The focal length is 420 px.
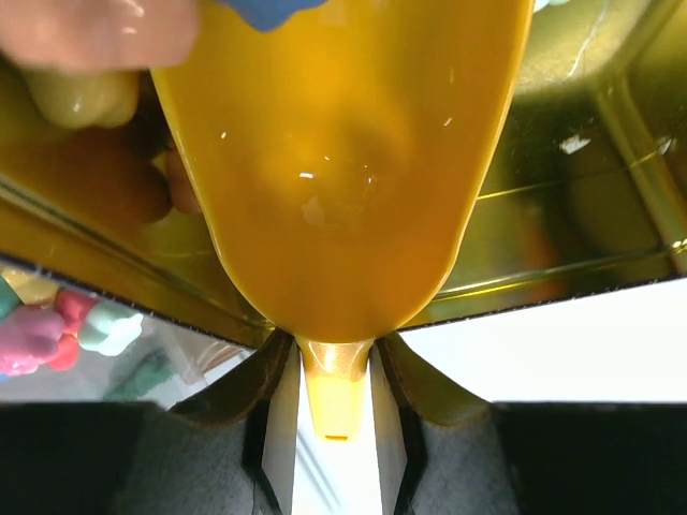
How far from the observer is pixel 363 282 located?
0.112 m

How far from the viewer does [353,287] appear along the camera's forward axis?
11.2 cm

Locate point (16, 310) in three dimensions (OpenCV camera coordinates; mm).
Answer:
(-104, 17, 132)

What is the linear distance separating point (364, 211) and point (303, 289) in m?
0.027

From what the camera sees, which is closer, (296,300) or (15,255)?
(15,255)

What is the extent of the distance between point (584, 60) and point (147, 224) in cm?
16.3

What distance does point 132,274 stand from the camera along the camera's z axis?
0.108 m

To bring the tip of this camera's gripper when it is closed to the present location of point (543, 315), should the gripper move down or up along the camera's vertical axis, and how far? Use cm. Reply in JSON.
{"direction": "down", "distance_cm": 5.3}

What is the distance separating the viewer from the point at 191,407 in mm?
69

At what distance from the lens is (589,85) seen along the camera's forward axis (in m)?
0.162

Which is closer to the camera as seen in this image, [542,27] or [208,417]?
[208,417]

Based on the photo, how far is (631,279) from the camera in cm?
16.2

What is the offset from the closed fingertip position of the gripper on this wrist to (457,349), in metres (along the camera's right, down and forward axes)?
(0.173, 0.113, 0.470)

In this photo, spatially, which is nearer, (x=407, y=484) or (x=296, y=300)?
(x=407, y=484)

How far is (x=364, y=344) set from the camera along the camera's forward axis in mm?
120

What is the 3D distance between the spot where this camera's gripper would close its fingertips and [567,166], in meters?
0.116

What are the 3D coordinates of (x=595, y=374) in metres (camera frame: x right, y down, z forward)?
(0.318, 0.146, 0.520)

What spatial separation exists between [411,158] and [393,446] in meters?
0.062

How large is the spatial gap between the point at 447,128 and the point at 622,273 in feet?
0.393

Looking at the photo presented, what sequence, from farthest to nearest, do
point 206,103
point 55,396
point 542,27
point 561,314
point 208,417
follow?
point 561,314 > point 55,396 > point 542,27 > point 206,103 > point 208,417

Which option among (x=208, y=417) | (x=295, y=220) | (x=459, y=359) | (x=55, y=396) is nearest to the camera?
(x=208, y=417)

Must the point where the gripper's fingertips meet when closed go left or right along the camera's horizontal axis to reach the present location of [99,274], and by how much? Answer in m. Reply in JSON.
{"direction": "left", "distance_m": 0.053}

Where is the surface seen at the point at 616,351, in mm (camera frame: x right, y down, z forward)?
(331, 112, 499)

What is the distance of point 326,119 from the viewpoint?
9.5 cm

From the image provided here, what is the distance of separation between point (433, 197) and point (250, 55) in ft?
0.165

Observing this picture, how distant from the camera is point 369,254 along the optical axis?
0.110m

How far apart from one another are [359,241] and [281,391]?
44mm
